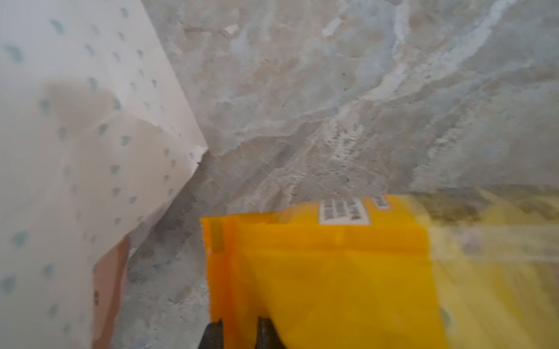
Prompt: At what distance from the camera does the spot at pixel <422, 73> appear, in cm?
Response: It's roughly 14.9 cm from the lens.

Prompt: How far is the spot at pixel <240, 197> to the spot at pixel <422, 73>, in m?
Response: ~0.100 m

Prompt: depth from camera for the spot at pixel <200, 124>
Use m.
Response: I'd estimate 0.168 m.

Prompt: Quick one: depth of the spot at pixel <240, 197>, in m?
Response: It's about 0.159 m away.

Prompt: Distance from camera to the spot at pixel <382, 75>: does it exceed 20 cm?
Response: nope

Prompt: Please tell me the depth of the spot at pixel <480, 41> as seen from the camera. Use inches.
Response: Approximately 5.8 in.

